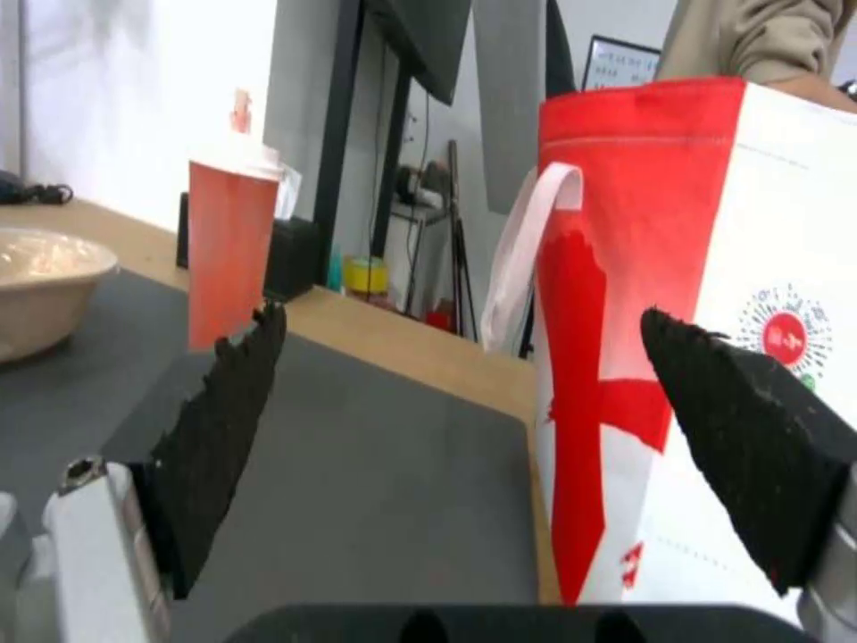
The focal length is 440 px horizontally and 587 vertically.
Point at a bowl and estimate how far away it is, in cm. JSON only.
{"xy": [49, 287], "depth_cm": 38.4}
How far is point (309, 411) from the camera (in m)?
0.508
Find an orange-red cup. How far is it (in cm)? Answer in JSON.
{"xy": [237, 175], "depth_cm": 37.7}
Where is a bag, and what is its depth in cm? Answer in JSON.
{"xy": [694, 199], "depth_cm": 21.0}
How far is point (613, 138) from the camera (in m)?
0.230
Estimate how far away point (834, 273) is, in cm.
20.1
